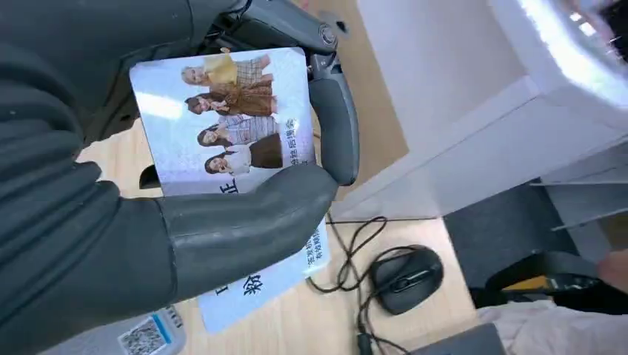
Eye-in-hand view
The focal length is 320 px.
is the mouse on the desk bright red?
No, the mouse is black.

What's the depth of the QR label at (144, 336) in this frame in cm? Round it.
21

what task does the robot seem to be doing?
handling a printed card

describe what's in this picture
A dark robotic hand holds a printed card showing a group of people above a light wood surface, with a black wired mouse, tangled cables and a QR code nearby.

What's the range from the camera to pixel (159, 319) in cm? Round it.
22

